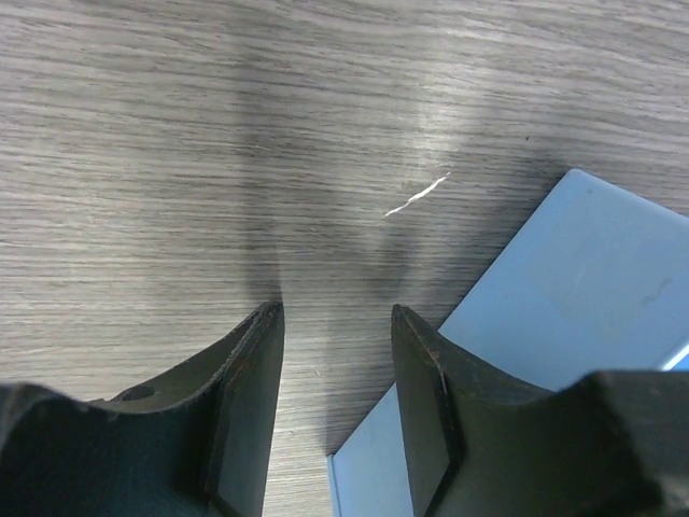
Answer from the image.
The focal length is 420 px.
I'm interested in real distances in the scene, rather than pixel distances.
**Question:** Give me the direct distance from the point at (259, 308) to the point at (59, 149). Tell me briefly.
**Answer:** About 71 mm apart.

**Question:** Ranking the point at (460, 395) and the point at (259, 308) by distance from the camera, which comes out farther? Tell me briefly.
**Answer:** It's the point at (259, 308).

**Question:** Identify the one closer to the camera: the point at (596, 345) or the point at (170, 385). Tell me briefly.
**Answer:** I'd say the point at (170, 385).

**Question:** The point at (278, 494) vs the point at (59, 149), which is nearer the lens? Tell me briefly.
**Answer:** the point at (59, 149)

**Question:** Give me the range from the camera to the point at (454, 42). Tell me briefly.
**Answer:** Around 117 mm.

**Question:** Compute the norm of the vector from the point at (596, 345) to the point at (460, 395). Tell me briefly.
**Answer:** About 62 mm, straight-line.

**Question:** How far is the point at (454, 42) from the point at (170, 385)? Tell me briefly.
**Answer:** approx 112 mm

